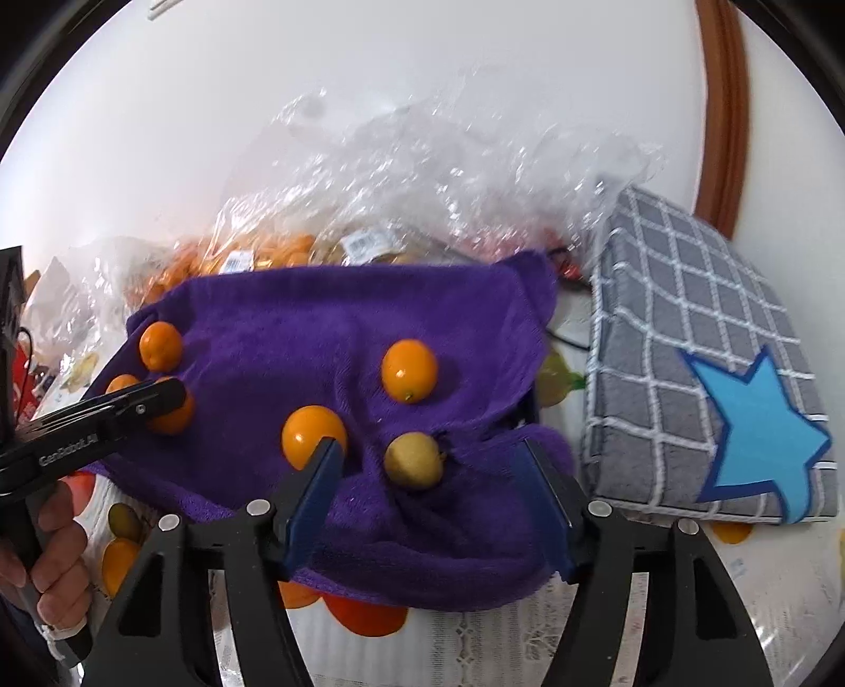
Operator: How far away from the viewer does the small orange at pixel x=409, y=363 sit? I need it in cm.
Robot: 17.2 centimetres from the camera.
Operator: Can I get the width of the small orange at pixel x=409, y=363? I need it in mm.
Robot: 31 millimetres or so.
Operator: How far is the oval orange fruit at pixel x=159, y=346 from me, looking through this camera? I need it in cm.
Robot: 19.5 centimetres from the camera.
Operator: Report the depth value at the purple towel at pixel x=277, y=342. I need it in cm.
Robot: The purple towel at pixel x=277, y=342 sits about 23.4 centimetres away.
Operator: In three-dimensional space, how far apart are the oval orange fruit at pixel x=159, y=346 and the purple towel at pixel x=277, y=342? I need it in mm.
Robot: It's about 105 millimetres.
